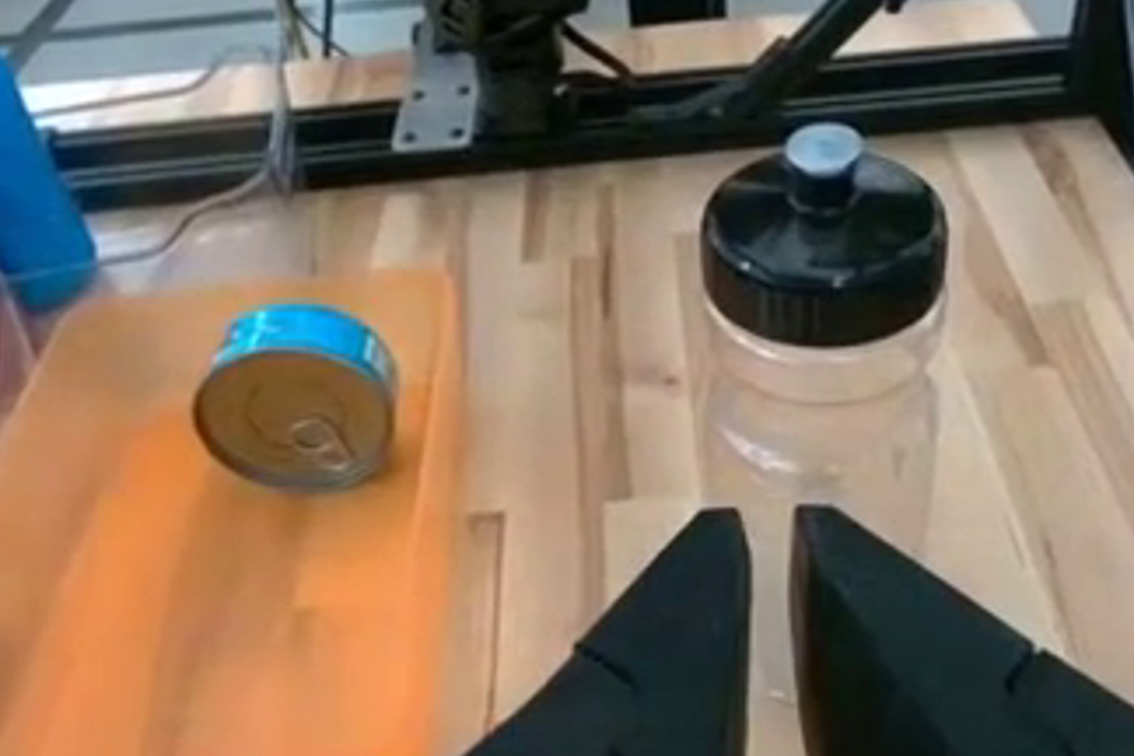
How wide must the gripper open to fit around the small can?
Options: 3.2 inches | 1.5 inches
3.2 inches
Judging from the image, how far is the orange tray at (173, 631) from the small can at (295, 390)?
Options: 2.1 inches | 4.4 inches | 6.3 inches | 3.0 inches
4.4 inches
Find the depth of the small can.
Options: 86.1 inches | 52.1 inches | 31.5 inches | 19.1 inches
19.1 inches
